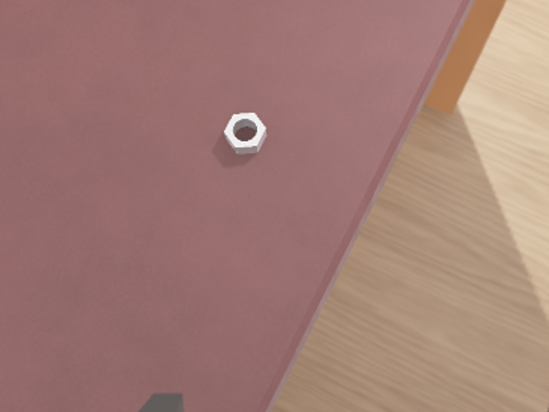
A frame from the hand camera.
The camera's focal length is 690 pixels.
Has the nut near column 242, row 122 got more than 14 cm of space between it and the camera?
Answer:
Yes.
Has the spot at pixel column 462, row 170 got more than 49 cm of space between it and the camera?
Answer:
Yes.
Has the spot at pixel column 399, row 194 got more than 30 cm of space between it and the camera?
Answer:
Yes.
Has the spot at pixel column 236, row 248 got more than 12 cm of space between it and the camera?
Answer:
Yes.
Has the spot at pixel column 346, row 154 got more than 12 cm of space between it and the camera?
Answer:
Yes.
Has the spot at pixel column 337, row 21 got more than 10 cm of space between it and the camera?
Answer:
Yes.
